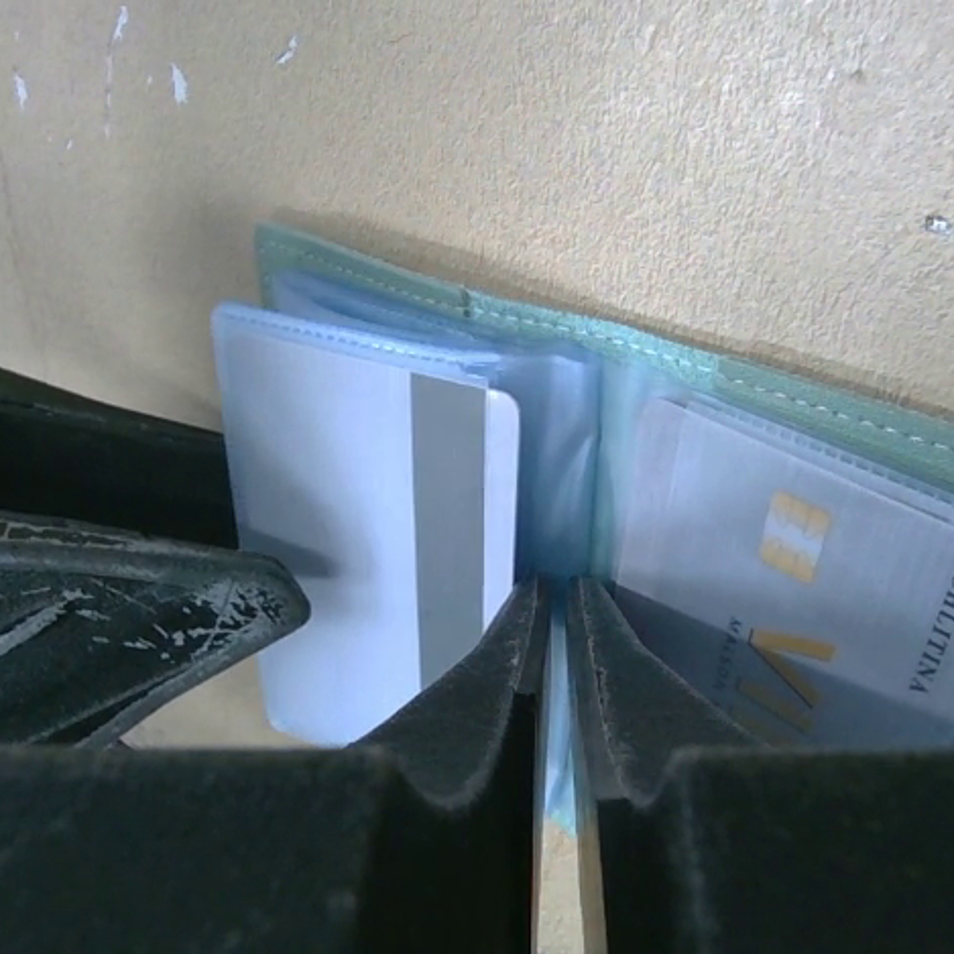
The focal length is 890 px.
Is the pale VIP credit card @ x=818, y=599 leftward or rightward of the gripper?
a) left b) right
b
